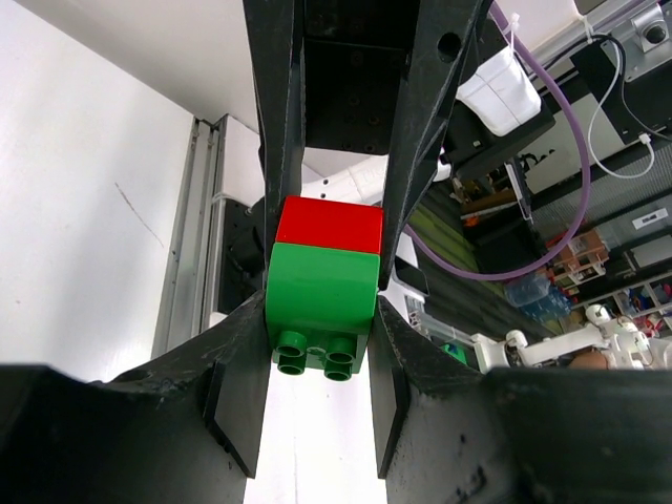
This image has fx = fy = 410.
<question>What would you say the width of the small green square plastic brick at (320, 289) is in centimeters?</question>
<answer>3.1 cm</answer>
